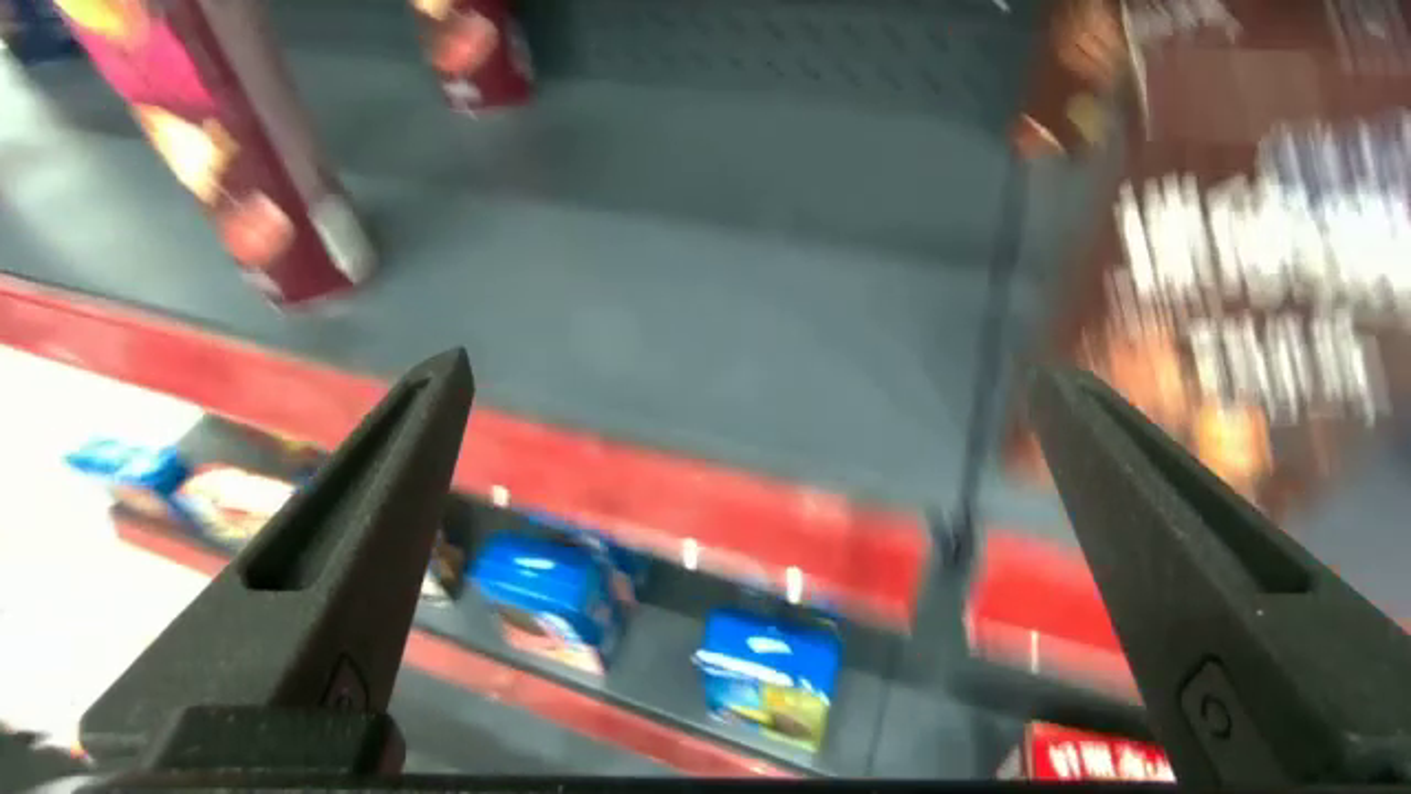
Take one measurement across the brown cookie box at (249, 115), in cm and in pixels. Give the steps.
Actual size ≈ 6.1 cm
Edges: (172, 166), (292, 88)
Size in the image = √((292 − 172)² + (166 − 88)²) = 143 px
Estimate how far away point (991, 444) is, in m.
0.279
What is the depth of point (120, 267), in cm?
40.3
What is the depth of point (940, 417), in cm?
29.2
